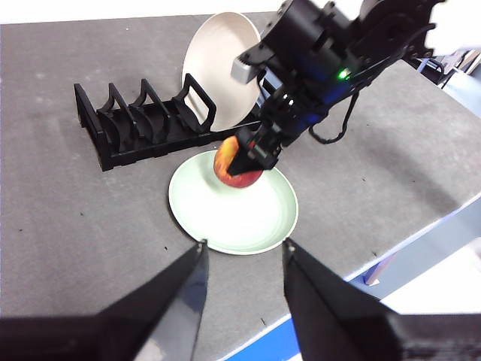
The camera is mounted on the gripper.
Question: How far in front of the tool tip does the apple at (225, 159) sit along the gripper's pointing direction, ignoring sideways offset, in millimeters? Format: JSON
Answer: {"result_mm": 342}

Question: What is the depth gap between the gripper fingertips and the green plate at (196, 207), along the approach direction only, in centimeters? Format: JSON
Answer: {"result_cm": 35}

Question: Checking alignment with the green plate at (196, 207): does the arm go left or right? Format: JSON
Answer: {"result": "left"}

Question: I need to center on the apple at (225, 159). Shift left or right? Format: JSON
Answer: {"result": "left"}

